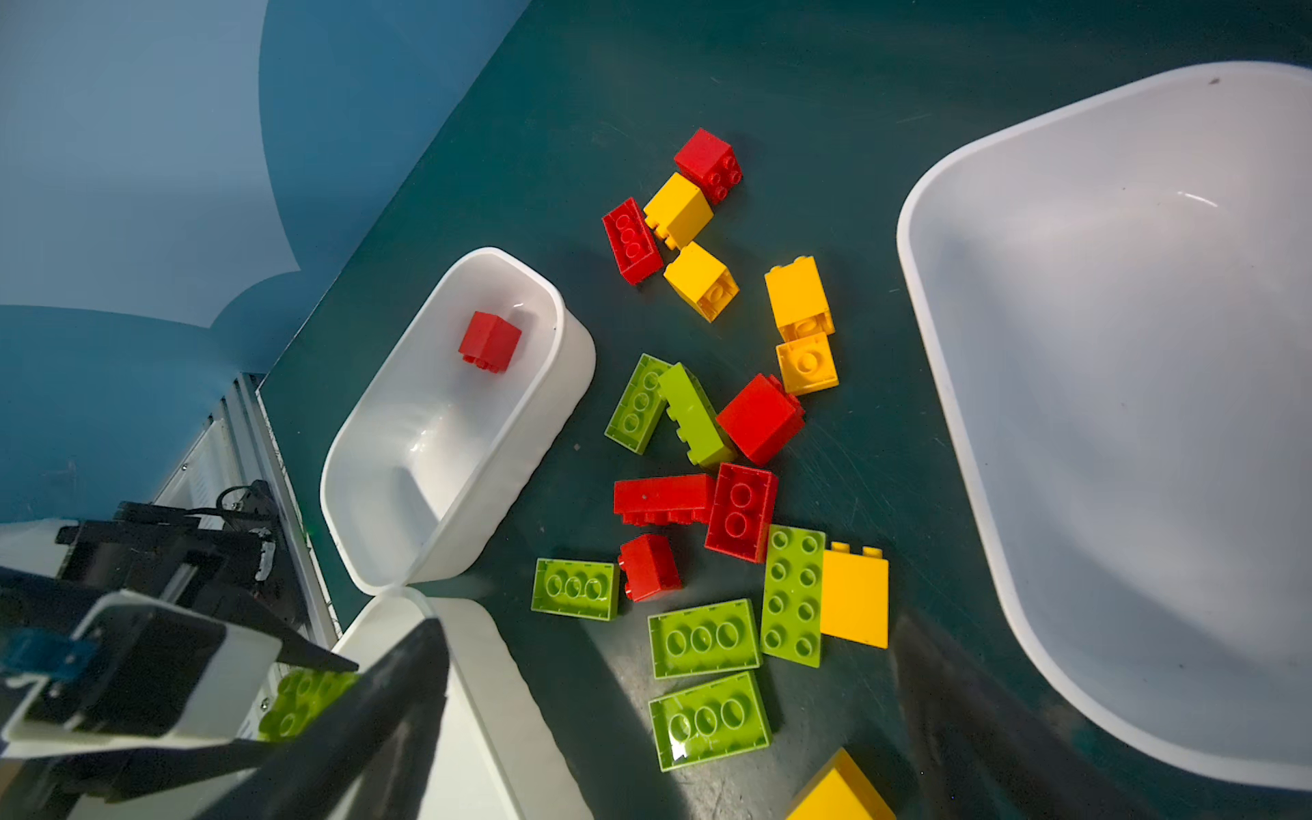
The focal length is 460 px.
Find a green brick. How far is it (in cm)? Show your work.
Pixel: (708, 721)
Opposite edges: (655, 733), (762, 707)
Size in pixels = √((762 − 655)² + (733 − 707)²) = 110 px
True size ≈ 6.3 cm
Depth = focal length × true size / size in pixels = 460 × 6.3 / 110 = 26.3 cm
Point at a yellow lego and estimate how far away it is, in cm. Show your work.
Pixel: (676, 212)
Opposite edges: (657, 194), (699, 231)
Size in pixels = √((699 − 657)² + (231 − 194)²) = 56 px
True size ≈ 4.2 cm
Depth = focal length × true size / size in pixels = 460 × 4.2 / 56 = 34.5 cm
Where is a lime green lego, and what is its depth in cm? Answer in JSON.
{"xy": [576, 588], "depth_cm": 31.3}
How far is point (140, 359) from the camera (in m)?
0.584
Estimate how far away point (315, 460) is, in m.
0.512
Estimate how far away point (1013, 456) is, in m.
0.235
